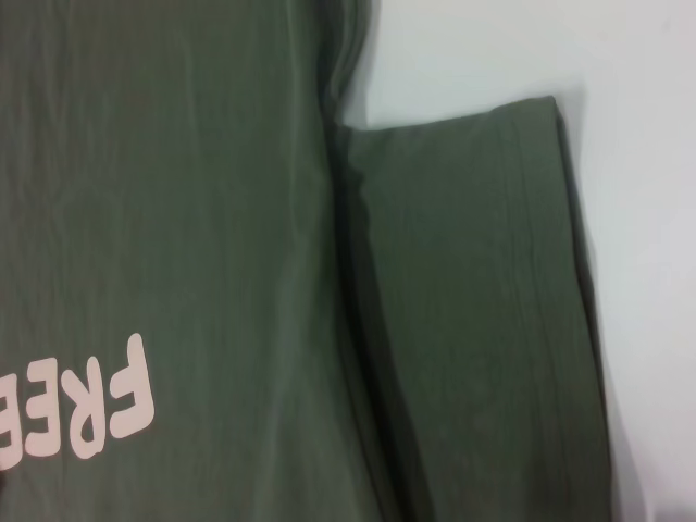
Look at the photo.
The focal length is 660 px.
Would you say point (90, 336) lies more than 64 cm from where the camera is? Yes or no?
Answer:
No.
Can you tell how far point (187, 331) is from the camera? Answer in centimeters.
Answer:
30.8
please estimate depth for point (519, 479)
Answer in centimeters.
Answer:
20.9
distance camera point (368, 421)
Answer in centimeters.
Answer:
24.0
What's the z-distance of point (173, 213) from the camera? Answer in centimeters.
Answer:
32.4
State how much farther from the camera point (124, 84) is than point (618, 71). Answer in centimeters.
Answer:
15.4
